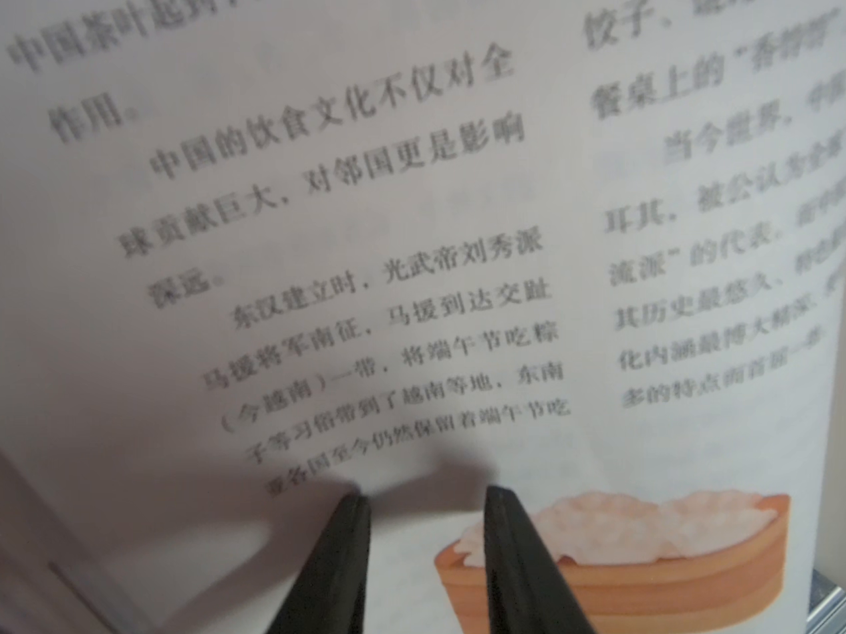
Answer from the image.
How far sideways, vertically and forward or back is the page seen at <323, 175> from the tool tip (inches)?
left 0.6, up 2.7, forward 0.0
